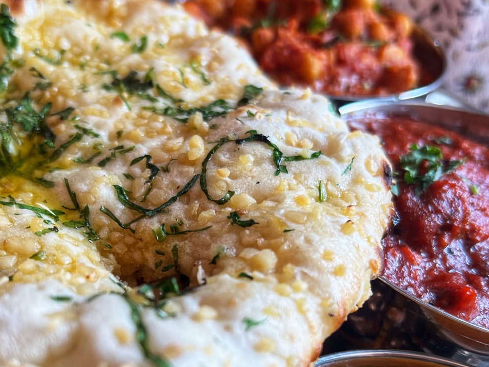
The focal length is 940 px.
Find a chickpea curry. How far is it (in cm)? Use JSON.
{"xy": [318, 34], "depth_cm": 33.0}
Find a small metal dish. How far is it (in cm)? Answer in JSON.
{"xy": [421, 37], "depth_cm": 35.3}
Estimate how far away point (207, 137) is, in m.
0.23
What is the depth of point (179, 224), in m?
0.22
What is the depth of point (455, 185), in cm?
26.0
